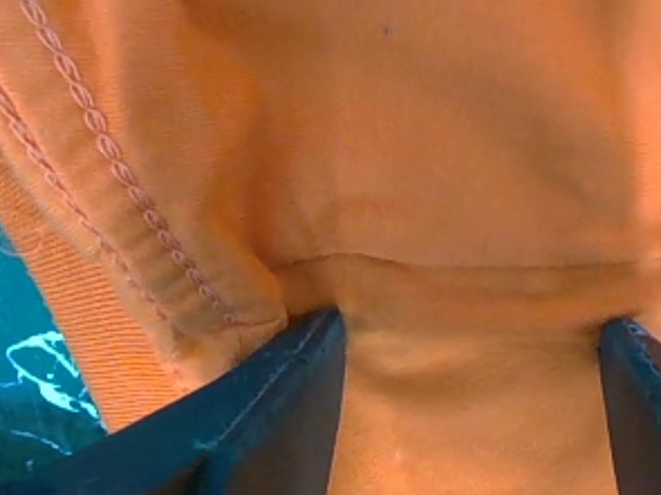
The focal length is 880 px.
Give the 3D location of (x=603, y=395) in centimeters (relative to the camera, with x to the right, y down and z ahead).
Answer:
(4.6, 2.5, 14.3)

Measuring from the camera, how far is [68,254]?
0.140 m

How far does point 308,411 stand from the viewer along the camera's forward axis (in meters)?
0.124

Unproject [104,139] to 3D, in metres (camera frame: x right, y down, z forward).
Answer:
(-0.030, -0.015, 0.124)

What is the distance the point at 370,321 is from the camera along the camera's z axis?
0.143m

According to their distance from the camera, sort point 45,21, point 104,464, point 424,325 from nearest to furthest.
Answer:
point 104,464 → point 45,21 → point 424,325

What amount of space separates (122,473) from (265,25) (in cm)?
6.7

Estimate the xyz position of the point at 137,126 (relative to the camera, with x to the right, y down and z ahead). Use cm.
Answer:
(-2.5, -1.6, 12.3)

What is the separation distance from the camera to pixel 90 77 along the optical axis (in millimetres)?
122

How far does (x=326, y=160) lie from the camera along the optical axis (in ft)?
0.435

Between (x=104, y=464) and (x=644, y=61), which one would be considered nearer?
(x=104, y=464)

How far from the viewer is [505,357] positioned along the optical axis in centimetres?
14.4

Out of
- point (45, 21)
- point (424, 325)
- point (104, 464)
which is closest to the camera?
point (104, 464)

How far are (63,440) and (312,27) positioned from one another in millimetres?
95

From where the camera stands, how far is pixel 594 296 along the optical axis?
0.451ft

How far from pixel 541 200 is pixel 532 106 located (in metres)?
0.015

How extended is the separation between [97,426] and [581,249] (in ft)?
0.313

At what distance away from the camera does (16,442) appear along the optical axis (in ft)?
0.574

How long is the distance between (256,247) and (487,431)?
0.052 metres

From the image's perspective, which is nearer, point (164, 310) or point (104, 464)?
point (104, 464)

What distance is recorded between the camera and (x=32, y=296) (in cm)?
16.0

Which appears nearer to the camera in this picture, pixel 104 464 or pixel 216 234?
pixel 104 464

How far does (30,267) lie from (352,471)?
0.207ft
